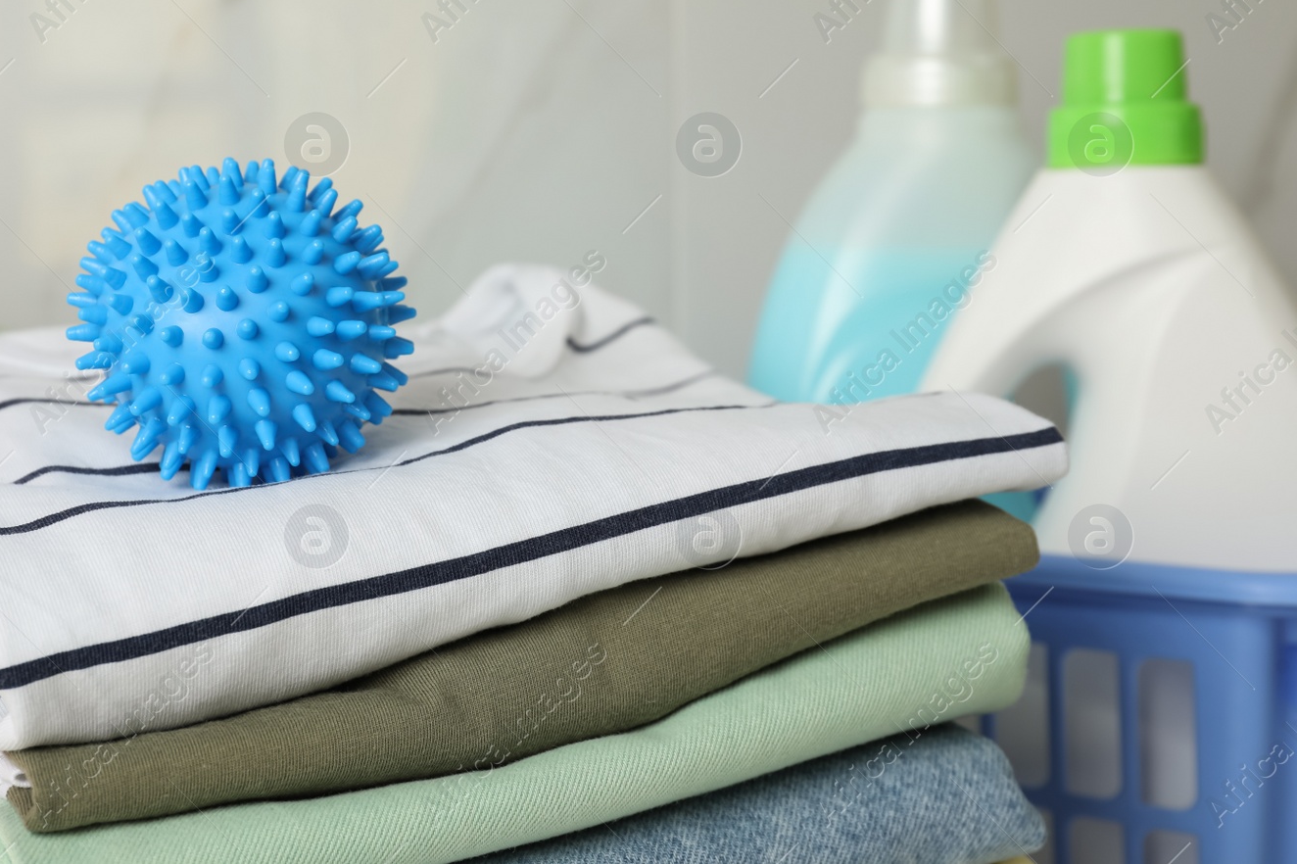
As for the olive green folded shirt seen at [513, 673] and the white bottle cap seen at [940, 51], the farther away is the white bottle cap.
Checking pixel [1254, 716] against the detergent bottle with white cap seen at [899, 208], the farther from the camera turns out to be the detergent bottle with white cap seen at [899, 208].
The camera is separated from pixel [321, 377] by 45 centimeters.
Of pixel [892, 481] and the green bottle cap seen at [1125, 103], the more remote from the camera is the green bottle cap seen at [1125, 103].
Comparing the spiky plastic ball seen at [243, 323] and pixel [510, 321], the smaller distance from the camera belongs to the spiky plastic ball seen at [243, 323].
